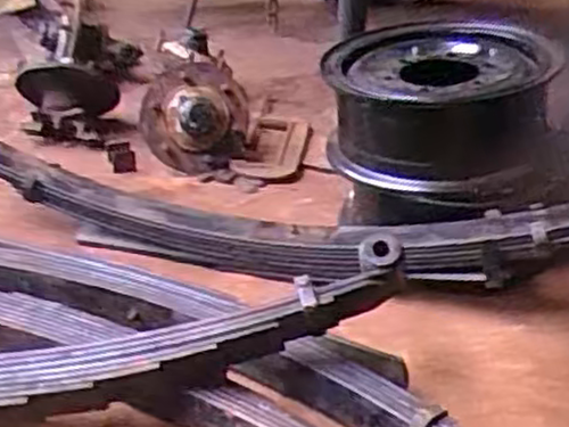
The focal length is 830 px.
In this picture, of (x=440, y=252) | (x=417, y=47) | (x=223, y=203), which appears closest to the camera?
(x=440, y=252)

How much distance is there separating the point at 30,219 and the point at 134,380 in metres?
0.601

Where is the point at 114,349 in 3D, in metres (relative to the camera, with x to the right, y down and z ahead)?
(-0.223, 0.178, 1.099)

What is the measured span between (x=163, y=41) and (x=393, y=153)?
2.698 ft

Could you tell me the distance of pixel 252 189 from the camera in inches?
69.30

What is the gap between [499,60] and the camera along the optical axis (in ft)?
4.950

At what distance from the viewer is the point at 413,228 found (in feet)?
4.515

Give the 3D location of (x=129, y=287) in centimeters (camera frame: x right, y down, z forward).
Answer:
(-24.4, 11.6, 131.6)

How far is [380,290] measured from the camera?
112.2cm

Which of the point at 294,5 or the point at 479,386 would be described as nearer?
the point at 479,386

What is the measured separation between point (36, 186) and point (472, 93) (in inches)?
31.87

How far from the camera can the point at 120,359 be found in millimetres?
1086

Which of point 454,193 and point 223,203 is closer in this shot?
point 454,193

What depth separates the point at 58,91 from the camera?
1.905 meters

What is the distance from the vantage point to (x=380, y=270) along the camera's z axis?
1.106 m

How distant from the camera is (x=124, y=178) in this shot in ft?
6.075

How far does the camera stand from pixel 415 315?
137.3cm

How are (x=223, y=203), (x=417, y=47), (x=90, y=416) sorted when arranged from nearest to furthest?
(x=90, y=416), (x=417, y=47), (x=223, y=203)

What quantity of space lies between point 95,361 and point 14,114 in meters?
1.073

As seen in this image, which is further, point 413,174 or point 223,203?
point 223,203

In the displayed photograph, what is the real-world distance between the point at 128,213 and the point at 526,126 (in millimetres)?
710

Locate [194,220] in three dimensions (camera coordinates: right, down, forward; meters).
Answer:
(-0.160, 0.012, 1.482)

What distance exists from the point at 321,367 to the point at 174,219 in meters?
0.450
